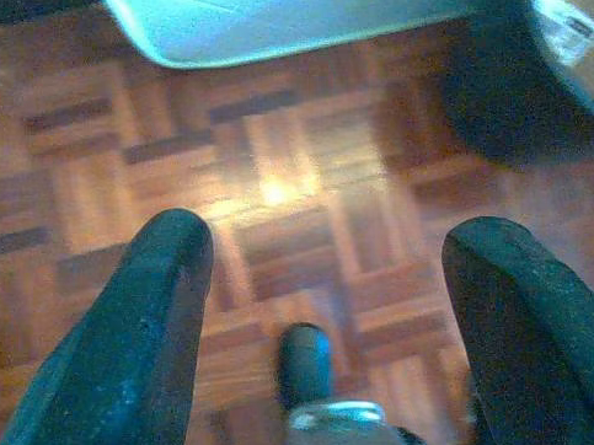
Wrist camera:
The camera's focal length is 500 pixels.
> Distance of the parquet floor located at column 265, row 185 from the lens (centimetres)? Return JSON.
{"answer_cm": 65.9}
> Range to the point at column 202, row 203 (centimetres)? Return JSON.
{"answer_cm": 65.3}
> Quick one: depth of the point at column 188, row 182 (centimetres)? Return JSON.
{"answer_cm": 65.3}
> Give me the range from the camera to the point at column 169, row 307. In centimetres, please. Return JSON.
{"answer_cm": 6.7}
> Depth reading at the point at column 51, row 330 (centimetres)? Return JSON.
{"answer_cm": 63.8}
